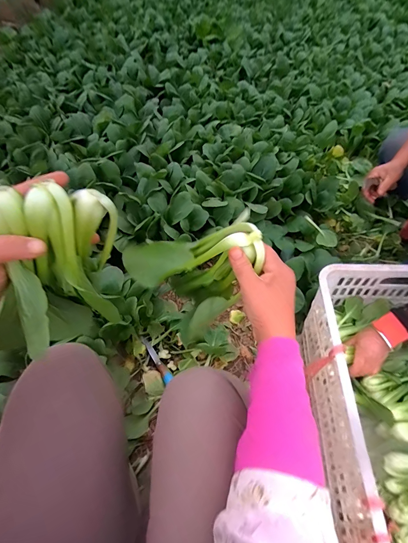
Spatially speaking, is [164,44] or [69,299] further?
[164,44]

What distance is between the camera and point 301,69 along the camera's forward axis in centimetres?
164.0

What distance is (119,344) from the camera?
2.587 ft

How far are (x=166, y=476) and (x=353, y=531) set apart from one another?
38.7 centimetres

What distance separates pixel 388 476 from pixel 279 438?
44.2 centimetres

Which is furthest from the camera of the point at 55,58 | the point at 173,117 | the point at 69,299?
the point at 55,58

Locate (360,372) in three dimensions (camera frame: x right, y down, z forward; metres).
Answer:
(0.340, 0.219, 0.640)

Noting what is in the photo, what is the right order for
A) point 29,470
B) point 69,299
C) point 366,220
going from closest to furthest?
point 69,299, point 29,470, point 366,220

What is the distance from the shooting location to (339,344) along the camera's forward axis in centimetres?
54.0

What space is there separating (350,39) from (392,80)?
0.537 meters

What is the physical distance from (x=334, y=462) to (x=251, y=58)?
1955mm

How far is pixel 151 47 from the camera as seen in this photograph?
64.57 inches

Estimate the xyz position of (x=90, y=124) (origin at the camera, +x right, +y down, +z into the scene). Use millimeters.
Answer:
(-451, -585, 1177)

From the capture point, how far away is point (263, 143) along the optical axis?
43.80 inches

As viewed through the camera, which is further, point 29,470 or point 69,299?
point 29,470

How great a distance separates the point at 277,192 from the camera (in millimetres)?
1056

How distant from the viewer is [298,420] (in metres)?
0.271

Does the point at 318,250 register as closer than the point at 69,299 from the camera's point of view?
No

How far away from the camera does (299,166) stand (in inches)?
44.16

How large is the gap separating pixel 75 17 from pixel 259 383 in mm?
2187

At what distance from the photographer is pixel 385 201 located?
1135mm

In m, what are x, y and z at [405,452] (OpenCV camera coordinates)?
(0.384, 0.346, 0.563)

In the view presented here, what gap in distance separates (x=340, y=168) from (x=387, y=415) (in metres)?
1.046
